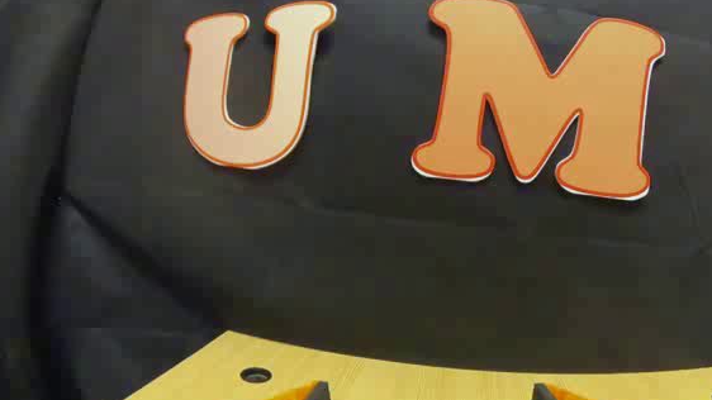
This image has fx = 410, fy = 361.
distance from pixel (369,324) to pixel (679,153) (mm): 545
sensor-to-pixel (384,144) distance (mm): 539
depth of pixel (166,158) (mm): 631
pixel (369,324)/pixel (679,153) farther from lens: pixel (369,324)
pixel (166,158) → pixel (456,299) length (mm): 531
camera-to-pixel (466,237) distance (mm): 536
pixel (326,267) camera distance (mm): 602
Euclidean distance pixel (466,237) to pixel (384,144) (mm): 182
